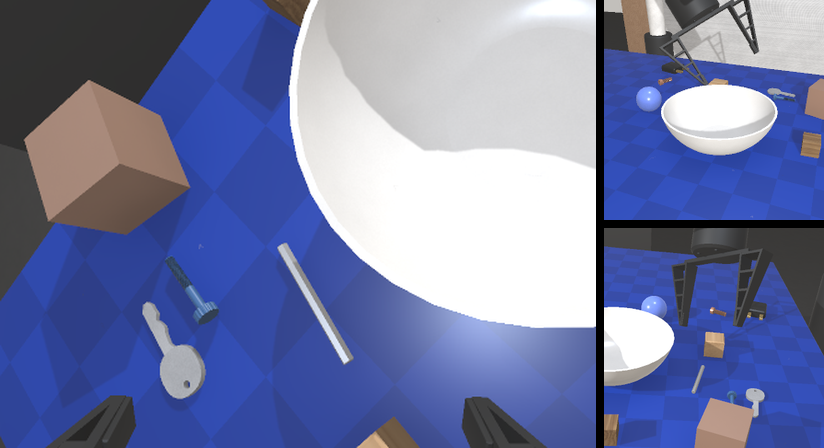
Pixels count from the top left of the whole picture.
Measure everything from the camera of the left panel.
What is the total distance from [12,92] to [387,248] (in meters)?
0.595

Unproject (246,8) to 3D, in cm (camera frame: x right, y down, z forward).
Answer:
(-2.7, -11.3, 25.9)

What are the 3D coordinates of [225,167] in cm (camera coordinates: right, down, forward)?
(-3.7, -2.9, 25.0)

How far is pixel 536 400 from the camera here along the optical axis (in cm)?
17.4

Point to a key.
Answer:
[175, 358]

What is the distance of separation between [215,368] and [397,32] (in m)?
0.171

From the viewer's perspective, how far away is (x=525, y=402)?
0.574ft

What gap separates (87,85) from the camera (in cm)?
23.1

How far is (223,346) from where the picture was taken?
0.234 m

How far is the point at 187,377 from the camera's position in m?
0.237

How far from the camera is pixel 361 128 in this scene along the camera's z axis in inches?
7.64

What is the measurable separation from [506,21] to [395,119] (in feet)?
0.186

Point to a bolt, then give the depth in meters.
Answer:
(204,309), 0.229 meters

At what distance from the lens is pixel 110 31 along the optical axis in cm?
62.9

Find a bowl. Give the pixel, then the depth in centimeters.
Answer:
(511, 122), 18.8 centimeters

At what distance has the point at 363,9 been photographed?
0.622 ft
